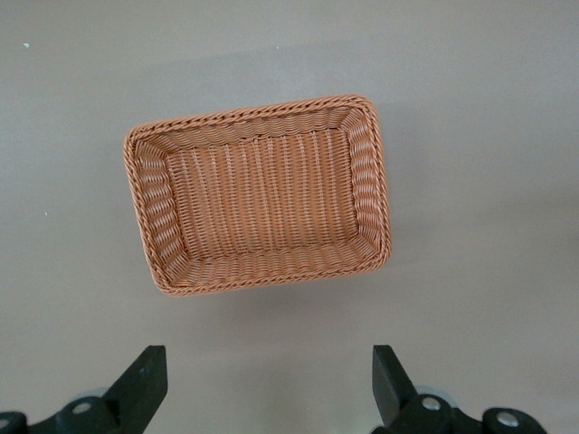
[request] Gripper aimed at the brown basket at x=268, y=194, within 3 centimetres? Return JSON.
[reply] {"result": false}
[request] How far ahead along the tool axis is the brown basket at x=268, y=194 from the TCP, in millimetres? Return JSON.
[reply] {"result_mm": 374}
